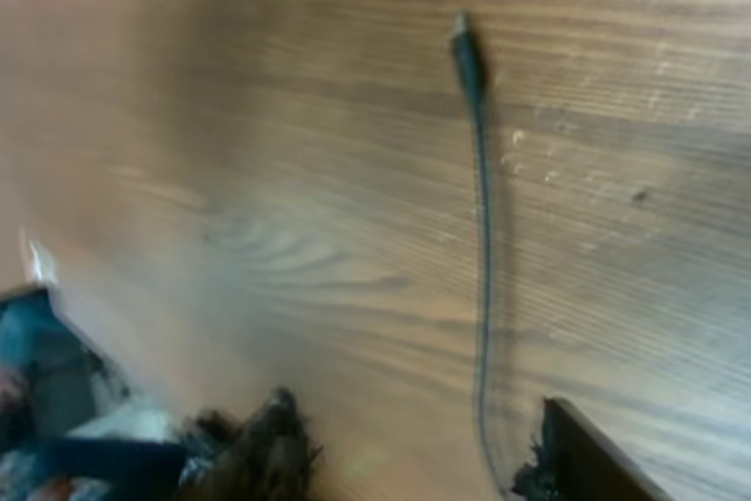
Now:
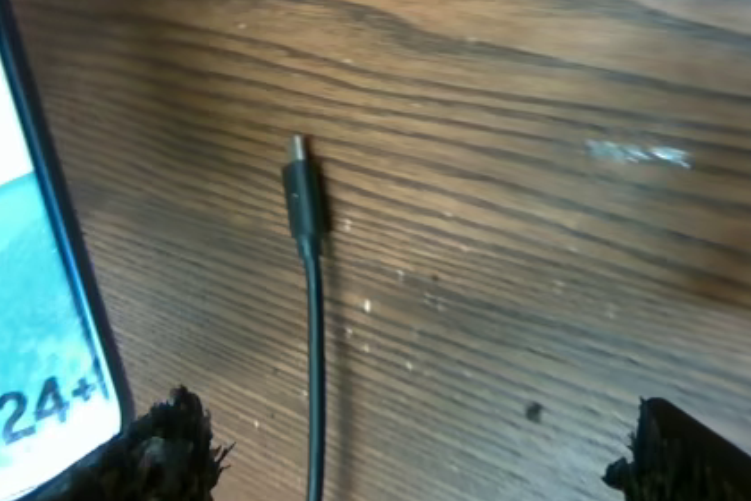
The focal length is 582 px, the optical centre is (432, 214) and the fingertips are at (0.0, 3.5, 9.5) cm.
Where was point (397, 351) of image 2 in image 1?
[541, 164]
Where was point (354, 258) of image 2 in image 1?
[505, 100]
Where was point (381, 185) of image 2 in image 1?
[521, 41]
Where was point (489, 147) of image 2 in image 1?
out of view
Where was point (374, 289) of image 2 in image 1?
[521, 121]
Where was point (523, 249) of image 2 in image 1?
[628, 72]
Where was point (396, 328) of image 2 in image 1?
[538, 147]
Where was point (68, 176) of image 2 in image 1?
[277, 69]
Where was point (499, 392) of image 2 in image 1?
[616, 184]
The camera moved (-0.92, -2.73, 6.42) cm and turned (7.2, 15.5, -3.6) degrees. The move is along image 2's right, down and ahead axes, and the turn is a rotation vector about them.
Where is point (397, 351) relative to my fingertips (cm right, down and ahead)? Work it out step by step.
Match in image 1: (541, 164)
Lens distortion: small
Without the rotation = (541, 164) rotated by (-7.2, -15.5, 3.6) degrees = (383, 240)
Disparity in y = 240 − 351 = -111 px
Pixels from centre = 240 − 214 = 26 px
Depth = (focal length × move down − pixels from centre × move ahead) / disparity = (582 × (-2.73) − 26 × 6.42) / (-111) = (-1588.86 − 166.92) / (-111) = -1755.78 / (-111) = 15.8 cm
Right of the camera = (x − centre x) × depth / focal length = (397 − 432) × 15.8 / 582 = -1.0 cm
Down from the camera = (y − centre y) × depth / focal length = (351 − 214) × 15.8 / 582 = 3.7 cm
Offset = (right, down, depth) − fingertips = (-1.0, 3.7, 15.8) − (0.0, 3.5, 9.5) = (-1.0, 0.2, 6.3) cm
If I closed now, would that point be between the fingertips? no
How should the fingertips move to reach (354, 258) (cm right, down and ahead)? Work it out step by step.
Match in image 1: (505, 100)
Lens distortion: small
Without the rotation = (505, 100) rotated by (-7.2, -15.5, 3.6) degrees = (351, 175)
Disparity in y = 175 − 258 = -83 px
Pixels from centre = 175 − 214 = -39 px
Depth = (focal length × move down − pixels from centre × move ahead) / disparity = (582 × (-2.73) − (-39) × 6.42) / (-83) = (-1588.86 − (-250.38)) / (-83) = -1338.48 / (-83) = 16.1 cm
Right of the camera = (x − centre x) × depth / focal length = (354 − 432) × 16.1 / 582 = -2.2 cm
Down from the camera = (y − centre y) × depth / focal length = (258 − 214) × 16.1 / 582 = 1.2 cm
Offset = (right, down, depth) − fingertips = (-2.2, 1.2, 16.1) − (0.0, 3.5, 9.5) = (-2.2, -2.3, 6.6) cm
If I closed now, would that point be between the fingertips? no
